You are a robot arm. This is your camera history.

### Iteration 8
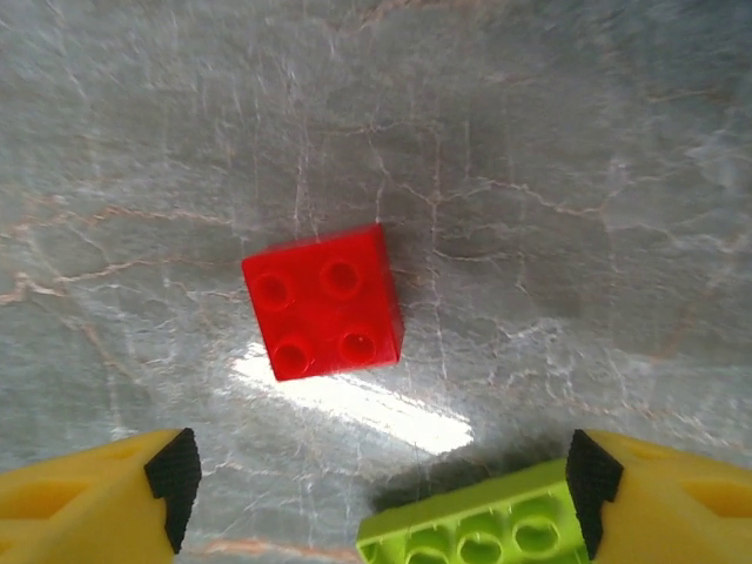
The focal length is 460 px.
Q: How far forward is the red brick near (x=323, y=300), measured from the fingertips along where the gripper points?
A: 24 mm in the pointing direction.

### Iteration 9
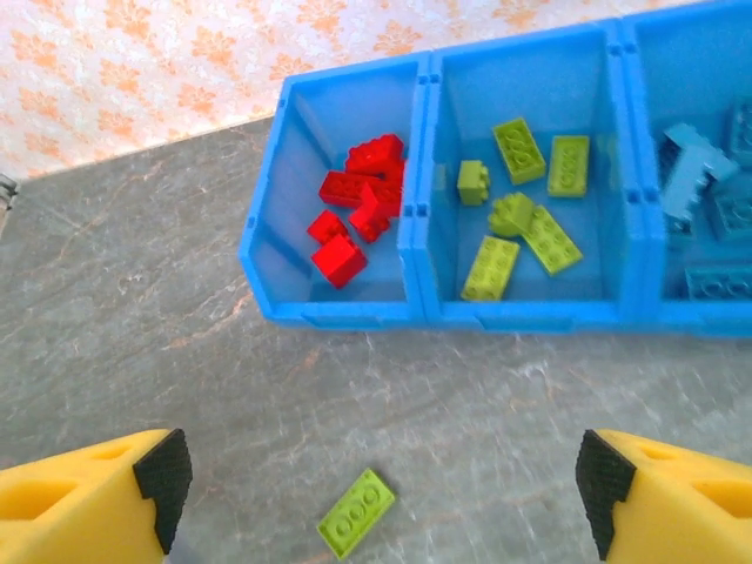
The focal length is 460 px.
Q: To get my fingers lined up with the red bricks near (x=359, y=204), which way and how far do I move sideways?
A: For the red bricks near (x=359, y=204): 23 mm to the left.
